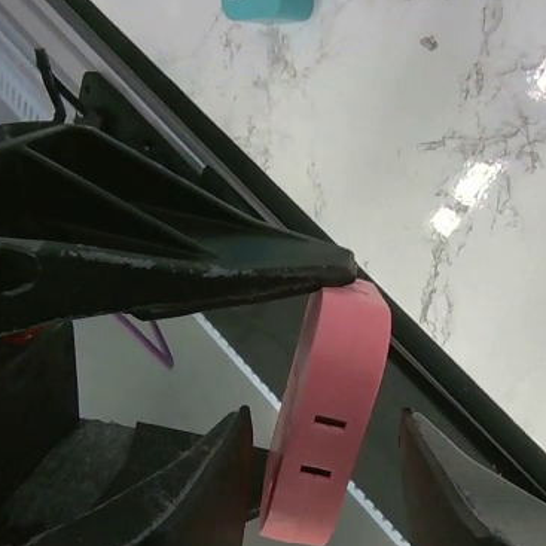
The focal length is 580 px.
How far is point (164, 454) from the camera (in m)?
0.181
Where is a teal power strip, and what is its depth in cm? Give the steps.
Pixel: (293, 9)
Endpoints: (222, 2), (313, 2)
Apparent size = 313 - 222 = 91 px
True size ≈ 5.6 cm
Depth = focal length · true size / apparent size = 580 · 5.6 / 91 = 35.7 cm
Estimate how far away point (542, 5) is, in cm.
28.1
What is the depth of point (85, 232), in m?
0.128
